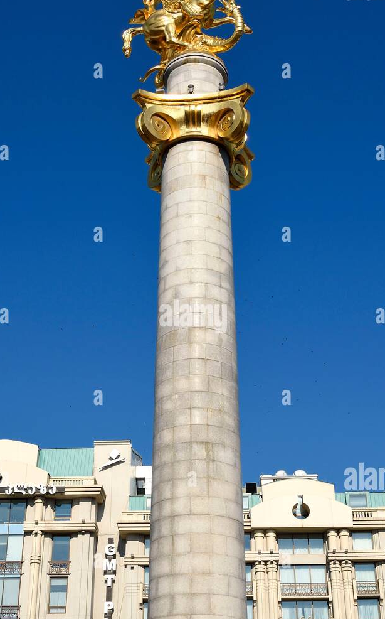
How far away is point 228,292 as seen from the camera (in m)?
29.3

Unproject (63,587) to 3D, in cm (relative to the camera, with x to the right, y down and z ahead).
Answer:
(-1005, 2152, 6388)

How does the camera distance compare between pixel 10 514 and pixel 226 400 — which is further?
pixel 10 514

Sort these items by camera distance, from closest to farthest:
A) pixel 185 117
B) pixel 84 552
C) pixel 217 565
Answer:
pixel 217 565 → pixel 185 117 → pixel 84 552

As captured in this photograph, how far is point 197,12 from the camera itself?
3545 cm

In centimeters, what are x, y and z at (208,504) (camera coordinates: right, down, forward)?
(49, 603, 2560)

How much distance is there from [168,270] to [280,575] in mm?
43103

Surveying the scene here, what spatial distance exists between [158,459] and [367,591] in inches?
1731

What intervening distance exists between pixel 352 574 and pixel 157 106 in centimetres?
4572

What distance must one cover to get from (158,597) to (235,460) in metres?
4.92

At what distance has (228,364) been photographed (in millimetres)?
28179

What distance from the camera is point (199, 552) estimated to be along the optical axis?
25.0 meters

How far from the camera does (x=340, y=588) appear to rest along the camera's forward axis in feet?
211

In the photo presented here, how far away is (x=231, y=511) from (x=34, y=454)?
47.4 m

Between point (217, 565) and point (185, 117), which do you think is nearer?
point (217, 565)

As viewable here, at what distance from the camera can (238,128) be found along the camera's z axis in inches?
1240

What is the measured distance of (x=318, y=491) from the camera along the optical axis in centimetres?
6871

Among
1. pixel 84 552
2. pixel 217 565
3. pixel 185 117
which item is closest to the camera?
pixel 217 565

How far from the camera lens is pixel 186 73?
1321 inches

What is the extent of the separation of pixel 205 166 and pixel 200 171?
12.1 inches

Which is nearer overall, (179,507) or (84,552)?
(179,507)

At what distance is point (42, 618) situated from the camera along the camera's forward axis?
62145mm

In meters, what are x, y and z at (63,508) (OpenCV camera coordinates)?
(-10.55, 16.22, 67.36)
